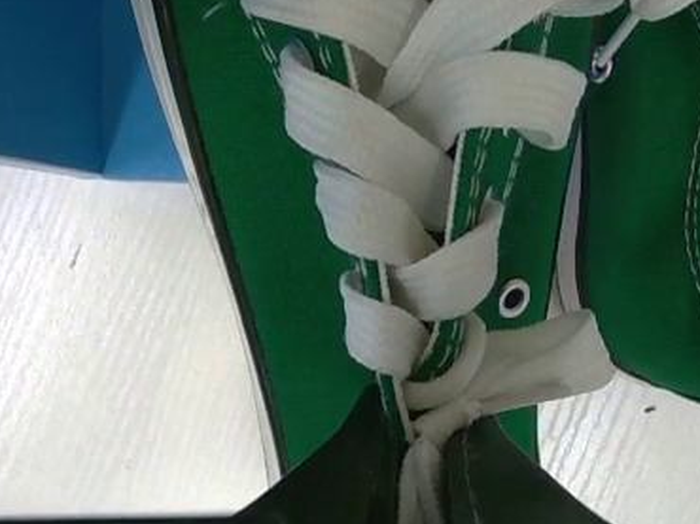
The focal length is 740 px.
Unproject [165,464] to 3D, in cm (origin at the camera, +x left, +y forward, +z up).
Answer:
(5.8, 23.8, -6.4)

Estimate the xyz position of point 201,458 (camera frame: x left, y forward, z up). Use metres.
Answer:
(0.047, 0.238, -0.063)

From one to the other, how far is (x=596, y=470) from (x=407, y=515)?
170 mm

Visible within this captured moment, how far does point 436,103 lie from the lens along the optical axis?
0.103 m

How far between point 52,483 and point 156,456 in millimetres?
34

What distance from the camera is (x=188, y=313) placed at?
0.772ft

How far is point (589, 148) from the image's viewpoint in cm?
18.5

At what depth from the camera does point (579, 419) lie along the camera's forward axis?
23.6 cm

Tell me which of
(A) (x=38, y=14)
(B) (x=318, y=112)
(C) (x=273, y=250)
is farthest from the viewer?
(A) (x=38, y=14)

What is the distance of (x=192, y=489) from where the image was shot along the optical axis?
239mm

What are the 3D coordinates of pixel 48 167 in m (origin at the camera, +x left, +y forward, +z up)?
(0.075, 0.193, 0.024)

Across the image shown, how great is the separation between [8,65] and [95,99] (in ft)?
0.173

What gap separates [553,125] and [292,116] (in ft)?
0.123

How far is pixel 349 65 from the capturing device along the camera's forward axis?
10.2 centimetres

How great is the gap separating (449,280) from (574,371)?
0.104 ft

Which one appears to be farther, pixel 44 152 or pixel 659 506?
pixel 659 506

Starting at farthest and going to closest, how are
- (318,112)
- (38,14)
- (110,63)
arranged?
(110,63)
(38,14)
(318,112)

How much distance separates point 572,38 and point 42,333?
0.615ft

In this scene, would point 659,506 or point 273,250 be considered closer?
point 273,250

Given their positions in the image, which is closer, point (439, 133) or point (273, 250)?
point (439, 133)

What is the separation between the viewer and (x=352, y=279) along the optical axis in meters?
0.112

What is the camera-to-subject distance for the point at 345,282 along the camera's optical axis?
0.111 m

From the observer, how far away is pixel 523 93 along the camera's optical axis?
0.339ft
